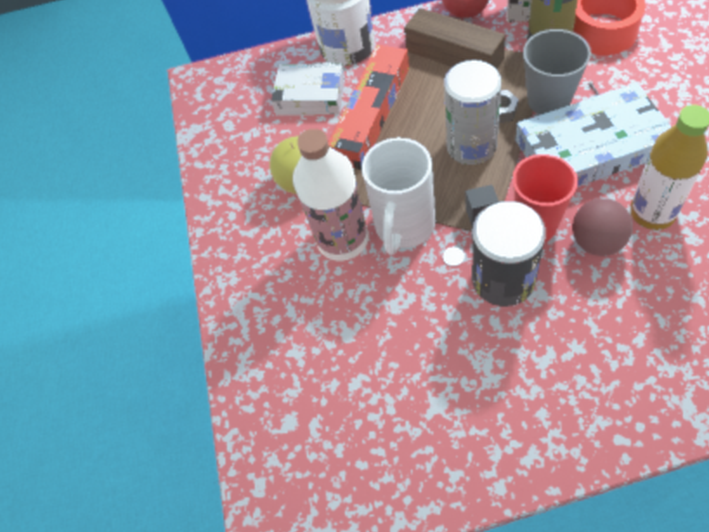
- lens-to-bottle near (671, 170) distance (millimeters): 650
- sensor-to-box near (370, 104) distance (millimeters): 851
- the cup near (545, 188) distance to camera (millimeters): 742
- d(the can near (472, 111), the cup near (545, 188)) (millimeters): 124
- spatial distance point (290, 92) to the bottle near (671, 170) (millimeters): 506
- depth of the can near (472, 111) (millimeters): 735
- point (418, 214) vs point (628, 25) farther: point (628, 25)
